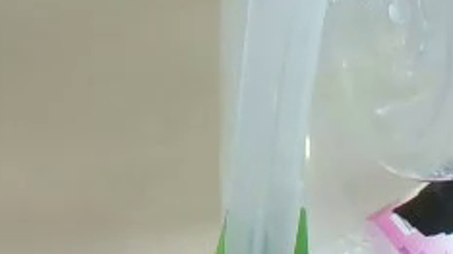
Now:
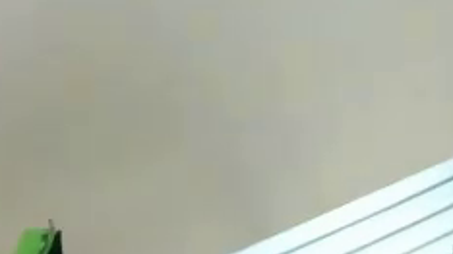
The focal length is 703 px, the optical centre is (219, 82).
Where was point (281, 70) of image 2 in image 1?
[125, 223]
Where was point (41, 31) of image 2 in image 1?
out of view
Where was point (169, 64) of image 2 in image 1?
[0, 177]
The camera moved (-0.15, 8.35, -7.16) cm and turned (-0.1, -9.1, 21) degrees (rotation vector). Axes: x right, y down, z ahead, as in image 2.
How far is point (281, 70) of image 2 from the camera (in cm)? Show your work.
In image 1: (125, 223)
Lens distortion: small
Without the rotation = (125, 223) rotated by (0.1, 9.1, -21) degrees = (291, 225)
Disparity in y = 225 - 70 = 155 px
Pixels from centre = 225 - 82 = 143 px
Depth = (focal length * move down - pixels from centre * move ahead) / disparity = (703 * 8.35 - 143 * (-7.16)) / 155 = (5870.05 - (-1023.88)) / 155 = 6893.93 / 155 = 44.5 cm
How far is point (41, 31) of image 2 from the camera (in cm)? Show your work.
In image 1: out of view, so can't triangulate
Depth: about 40.1 cm
